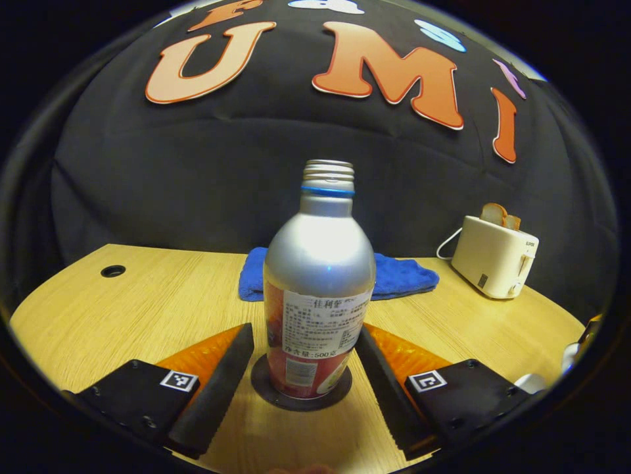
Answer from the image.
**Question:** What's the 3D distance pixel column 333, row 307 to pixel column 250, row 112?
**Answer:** 38.8 cm

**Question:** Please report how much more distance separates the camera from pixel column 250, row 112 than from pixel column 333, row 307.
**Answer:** 22.3 cm

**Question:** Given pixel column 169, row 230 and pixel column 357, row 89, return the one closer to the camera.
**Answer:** Pixel column 357, row 89

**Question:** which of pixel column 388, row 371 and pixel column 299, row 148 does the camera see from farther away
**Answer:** Pixel column 299, row 148

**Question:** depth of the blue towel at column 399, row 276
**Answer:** 32.7 cm

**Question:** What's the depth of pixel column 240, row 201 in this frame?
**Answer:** 37.6 cm

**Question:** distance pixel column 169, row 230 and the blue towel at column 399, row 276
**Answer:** 46.8 cm

